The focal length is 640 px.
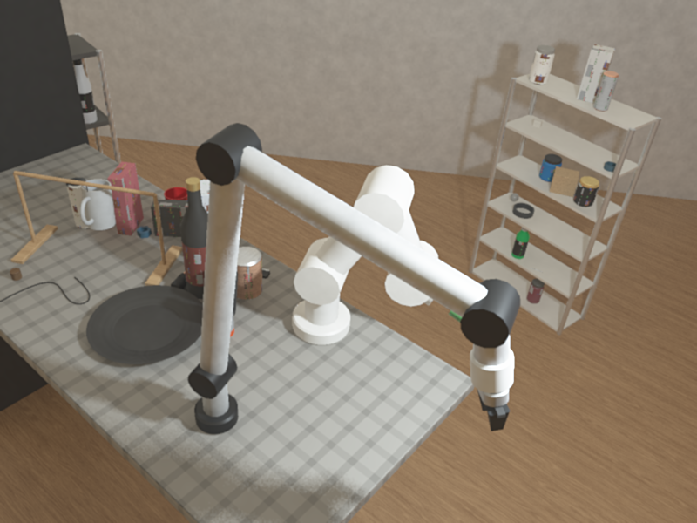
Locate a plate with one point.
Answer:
(145,324)

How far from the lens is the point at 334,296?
1342 millimetres

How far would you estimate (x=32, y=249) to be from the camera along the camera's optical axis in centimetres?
161.4

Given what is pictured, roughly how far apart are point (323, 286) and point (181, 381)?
13.81 inches

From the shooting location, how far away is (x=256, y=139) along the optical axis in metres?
0.875

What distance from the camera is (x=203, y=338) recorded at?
1090 millimetres

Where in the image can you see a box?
(126, 201)

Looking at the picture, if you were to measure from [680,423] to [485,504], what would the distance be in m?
0.901

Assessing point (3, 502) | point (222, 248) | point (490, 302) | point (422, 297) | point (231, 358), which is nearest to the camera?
point (490, 302)

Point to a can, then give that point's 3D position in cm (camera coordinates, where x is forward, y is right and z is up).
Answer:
(249,273), at (147.8, -22.8, -2.7)

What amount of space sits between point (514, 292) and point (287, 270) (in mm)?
881

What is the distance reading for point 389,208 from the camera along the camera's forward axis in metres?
1.183

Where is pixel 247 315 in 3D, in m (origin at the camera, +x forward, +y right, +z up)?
(1.489, -0.234, -0.124)

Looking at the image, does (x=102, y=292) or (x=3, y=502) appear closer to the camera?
(x=102, y=292)

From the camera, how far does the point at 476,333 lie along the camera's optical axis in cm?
81.6

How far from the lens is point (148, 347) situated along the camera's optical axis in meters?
1.382

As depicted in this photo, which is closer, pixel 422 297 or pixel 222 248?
pixel 222 248

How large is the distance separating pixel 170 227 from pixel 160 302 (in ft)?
0.903

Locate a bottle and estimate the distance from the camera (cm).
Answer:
(194, 239), 141.7 cm

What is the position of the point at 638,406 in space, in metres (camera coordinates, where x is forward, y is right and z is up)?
(2.510, 1.134, -0.568)

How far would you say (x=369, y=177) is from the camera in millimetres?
1245
